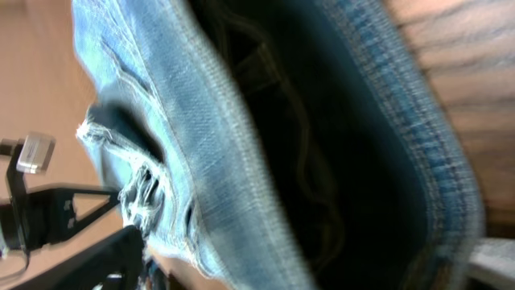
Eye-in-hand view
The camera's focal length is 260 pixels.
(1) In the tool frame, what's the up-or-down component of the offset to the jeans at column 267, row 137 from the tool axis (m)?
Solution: Up 0.033 meters
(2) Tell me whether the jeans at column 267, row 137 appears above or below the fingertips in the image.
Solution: Above
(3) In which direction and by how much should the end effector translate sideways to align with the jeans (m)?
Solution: Right 0.005 meters
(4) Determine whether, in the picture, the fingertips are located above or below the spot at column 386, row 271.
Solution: Above
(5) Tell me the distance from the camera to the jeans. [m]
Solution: Around 0.096 meters
